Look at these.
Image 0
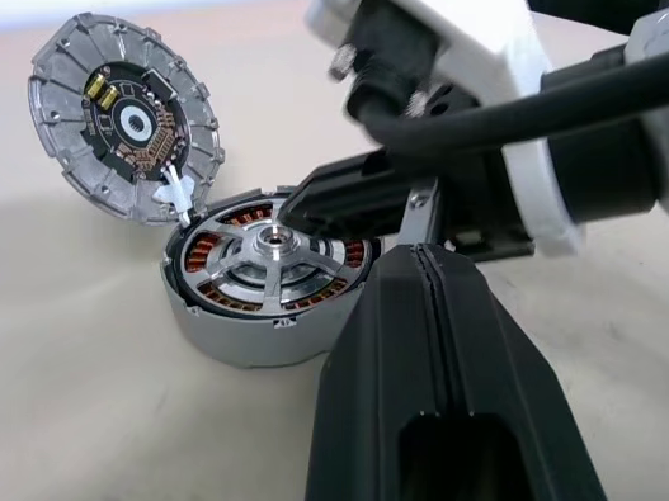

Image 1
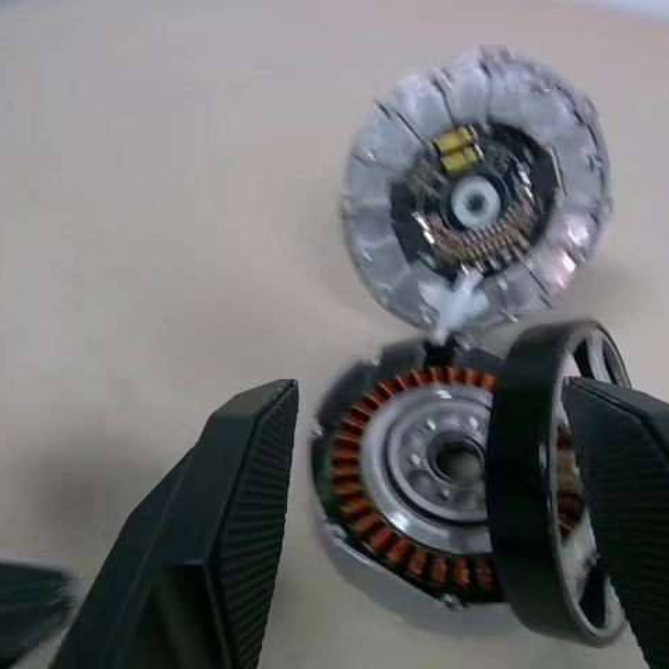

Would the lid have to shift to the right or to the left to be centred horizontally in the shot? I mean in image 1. Left.
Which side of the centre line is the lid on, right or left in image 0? Left.
